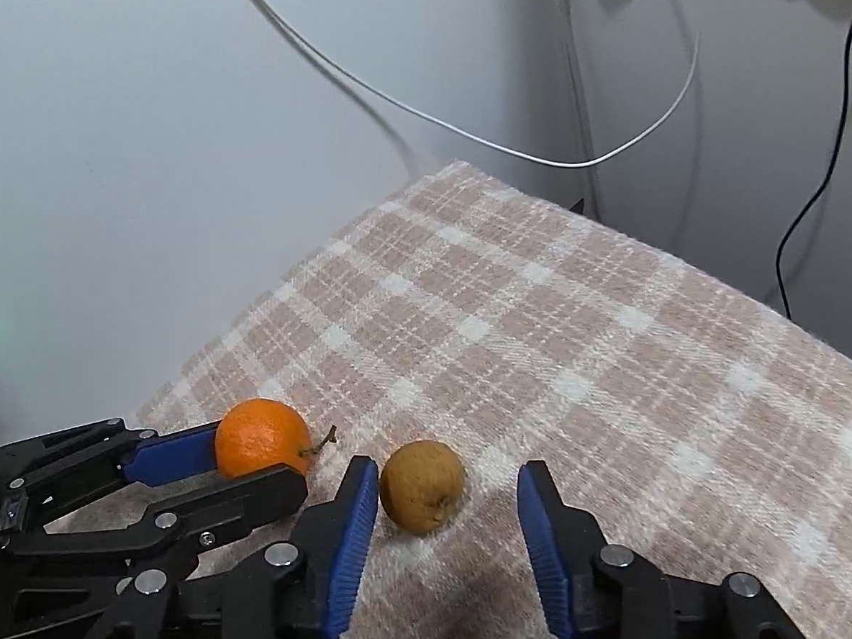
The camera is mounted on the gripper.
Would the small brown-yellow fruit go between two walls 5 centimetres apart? Yes.
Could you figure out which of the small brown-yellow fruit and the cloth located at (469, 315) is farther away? The cloth.
